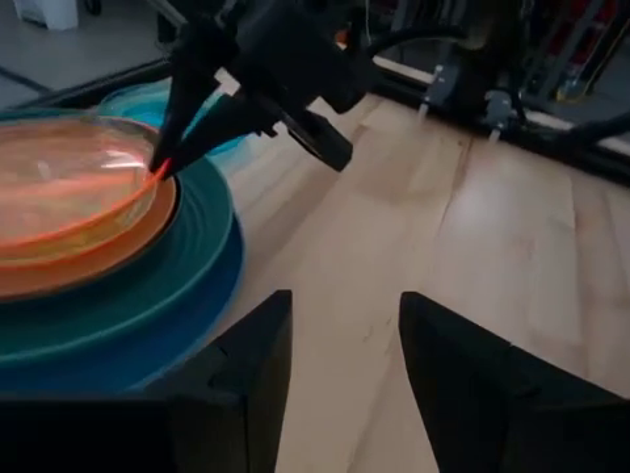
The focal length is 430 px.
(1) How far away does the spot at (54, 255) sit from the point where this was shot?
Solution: Looks like 9.9 in.
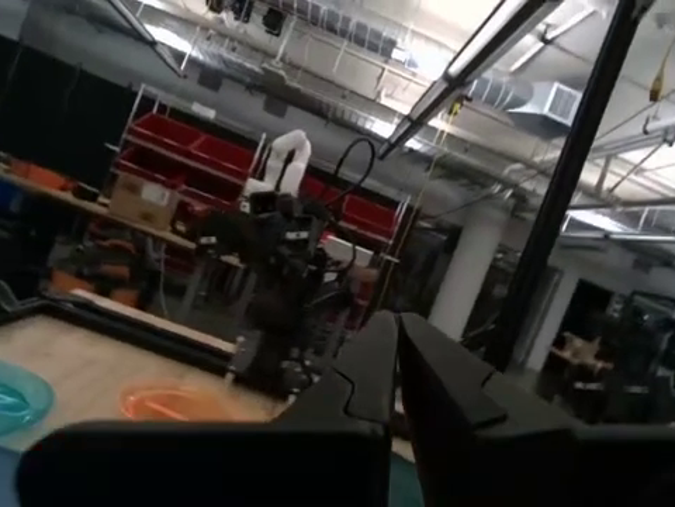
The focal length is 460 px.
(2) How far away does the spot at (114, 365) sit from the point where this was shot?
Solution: Looks like 25.8 in.
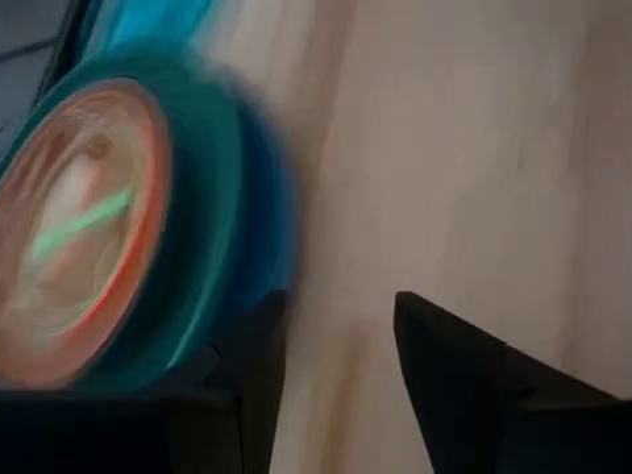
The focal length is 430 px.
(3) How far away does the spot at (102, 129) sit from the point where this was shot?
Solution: Looks like 10.2 in.
